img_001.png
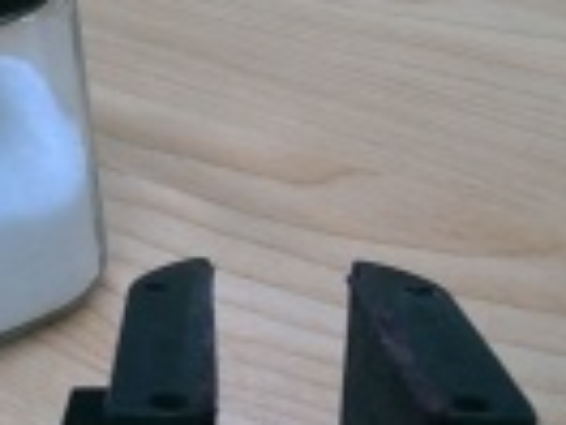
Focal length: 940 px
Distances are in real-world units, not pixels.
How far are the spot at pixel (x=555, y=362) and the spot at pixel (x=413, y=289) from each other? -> 92 millimetres
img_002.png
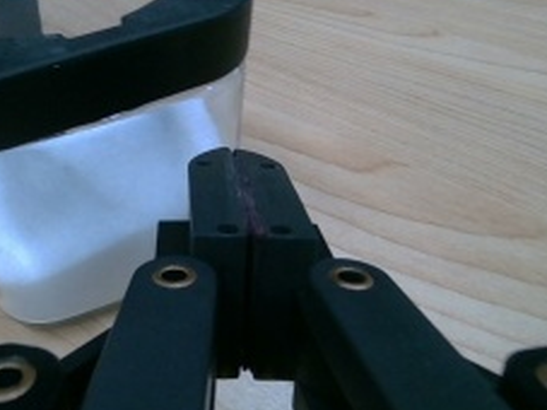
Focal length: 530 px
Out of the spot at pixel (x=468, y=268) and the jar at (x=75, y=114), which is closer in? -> the jar at (x=75, y=114)
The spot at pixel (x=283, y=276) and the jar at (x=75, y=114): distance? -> 45 millimetres
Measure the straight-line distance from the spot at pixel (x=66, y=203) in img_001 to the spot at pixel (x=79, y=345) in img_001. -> 29 millimetres
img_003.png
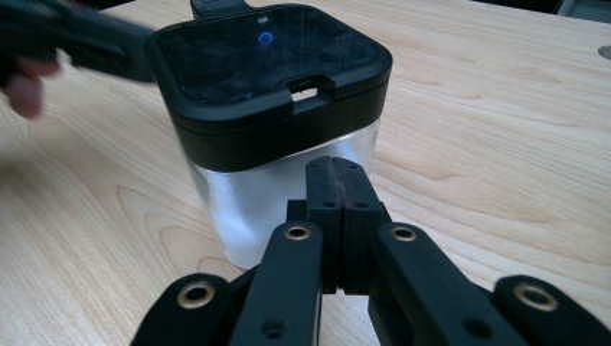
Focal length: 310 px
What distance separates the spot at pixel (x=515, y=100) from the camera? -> 238 millimetres
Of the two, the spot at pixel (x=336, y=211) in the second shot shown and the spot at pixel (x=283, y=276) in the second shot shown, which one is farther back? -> the spot at pixel (x=336, y=211) in the second shot shown
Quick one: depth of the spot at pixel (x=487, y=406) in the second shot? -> 56 millimetres
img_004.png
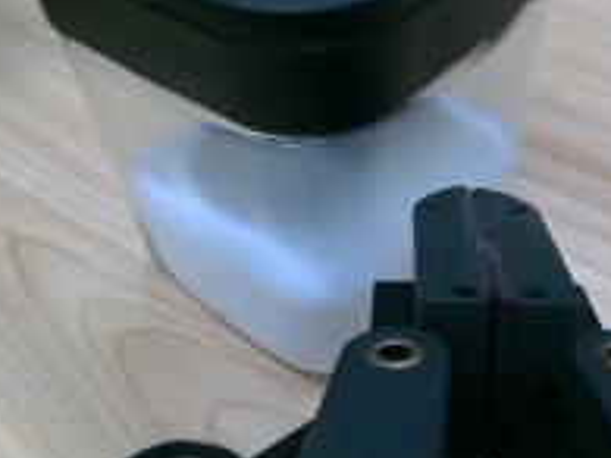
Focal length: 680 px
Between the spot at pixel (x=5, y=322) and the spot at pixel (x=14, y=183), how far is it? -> 49 millimetres
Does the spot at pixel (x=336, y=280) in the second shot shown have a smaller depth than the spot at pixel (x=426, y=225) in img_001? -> yes
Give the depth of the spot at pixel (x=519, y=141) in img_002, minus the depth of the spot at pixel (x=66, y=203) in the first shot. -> 38 millimetres
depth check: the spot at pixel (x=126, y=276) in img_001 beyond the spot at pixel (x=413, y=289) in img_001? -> yes
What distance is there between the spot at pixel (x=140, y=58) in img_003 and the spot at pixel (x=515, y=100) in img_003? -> 254 millimetres
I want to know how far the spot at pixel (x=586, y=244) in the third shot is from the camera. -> 149 millimetres
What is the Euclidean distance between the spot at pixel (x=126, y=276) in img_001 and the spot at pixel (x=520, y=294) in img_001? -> 81 millimetres
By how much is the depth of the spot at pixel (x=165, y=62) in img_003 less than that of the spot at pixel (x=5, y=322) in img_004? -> 62 millimetres
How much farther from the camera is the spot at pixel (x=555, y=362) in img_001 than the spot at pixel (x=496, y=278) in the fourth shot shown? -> 98 millimetres
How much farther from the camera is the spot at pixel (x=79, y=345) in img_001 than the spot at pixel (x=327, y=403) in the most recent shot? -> 112 millimetres
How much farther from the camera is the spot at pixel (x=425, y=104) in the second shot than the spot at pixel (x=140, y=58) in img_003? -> 76 millimetres
